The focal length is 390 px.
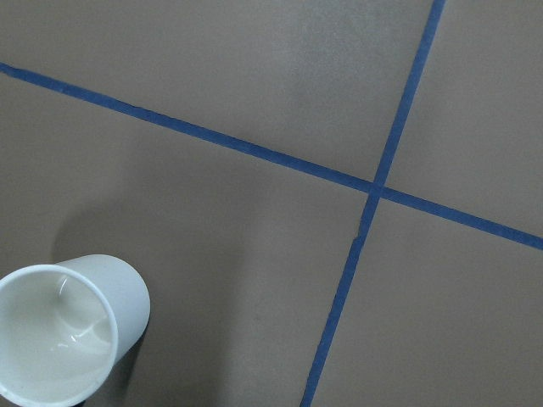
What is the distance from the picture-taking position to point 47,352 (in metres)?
0.31

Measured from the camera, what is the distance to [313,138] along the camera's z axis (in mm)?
342

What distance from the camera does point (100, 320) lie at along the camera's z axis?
339 millimetres

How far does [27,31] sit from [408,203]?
0.37 m

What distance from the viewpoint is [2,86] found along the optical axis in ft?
1.13

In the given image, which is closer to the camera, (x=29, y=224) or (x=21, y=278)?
(x=21, y=278)

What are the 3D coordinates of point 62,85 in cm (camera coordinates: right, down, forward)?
(-18.4, -10.3, 34.3)

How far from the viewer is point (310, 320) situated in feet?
1.12

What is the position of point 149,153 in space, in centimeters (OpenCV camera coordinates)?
(-10.7, -4.3, 34.3)

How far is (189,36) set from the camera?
0.34 metres

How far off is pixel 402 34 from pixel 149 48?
22.1 cm

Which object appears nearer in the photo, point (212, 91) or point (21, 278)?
point (21, 278)

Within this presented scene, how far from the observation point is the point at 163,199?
34.3 centimetres

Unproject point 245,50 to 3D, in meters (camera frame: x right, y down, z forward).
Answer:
(-0.023, -0.132, 0.342)

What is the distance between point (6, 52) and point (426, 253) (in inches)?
16.06

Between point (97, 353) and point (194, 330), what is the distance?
0.08 metres

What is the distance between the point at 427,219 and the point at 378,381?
5.84 inches

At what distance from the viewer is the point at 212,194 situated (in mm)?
342

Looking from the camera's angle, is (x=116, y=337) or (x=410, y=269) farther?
(x=410, y=269)

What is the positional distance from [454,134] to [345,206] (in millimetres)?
113

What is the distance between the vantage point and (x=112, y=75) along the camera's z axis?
0.34 metres
